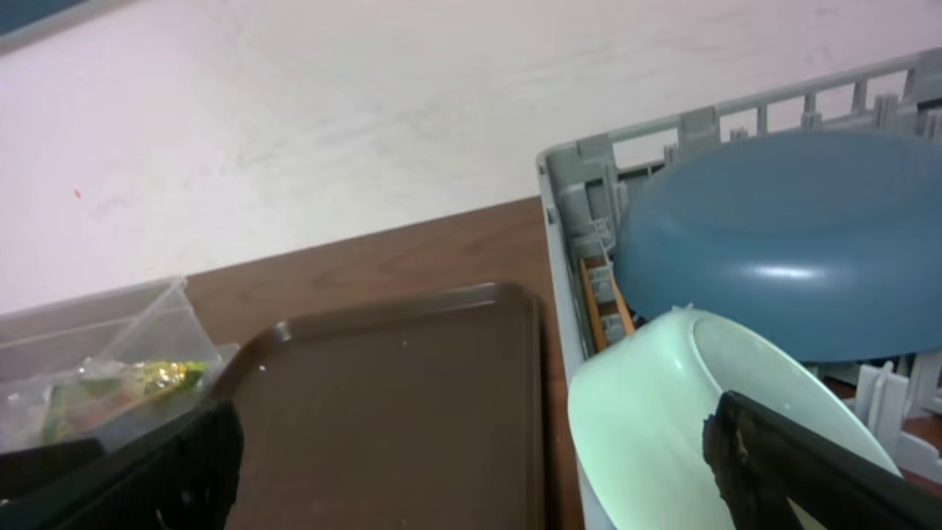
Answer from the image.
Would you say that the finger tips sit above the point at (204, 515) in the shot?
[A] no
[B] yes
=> B
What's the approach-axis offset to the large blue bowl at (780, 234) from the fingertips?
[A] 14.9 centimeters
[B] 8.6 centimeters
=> A
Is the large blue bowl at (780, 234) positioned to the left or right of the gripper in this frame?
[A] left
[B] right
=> B
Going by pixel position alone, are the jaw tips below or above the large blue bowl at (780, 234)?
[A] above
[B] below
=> B
